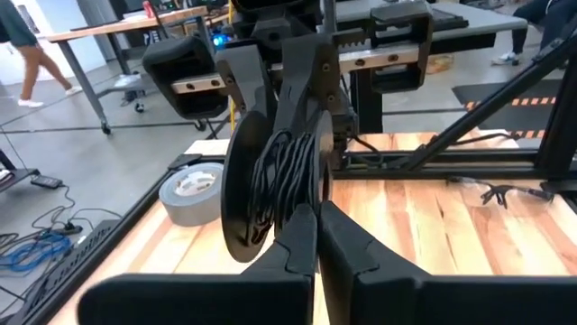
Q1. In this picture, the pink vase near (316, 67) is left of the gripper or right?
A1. I'd need a view that shows the pink vase, and this one doesn't.

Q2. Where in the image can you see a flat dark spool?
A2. (261, 194)

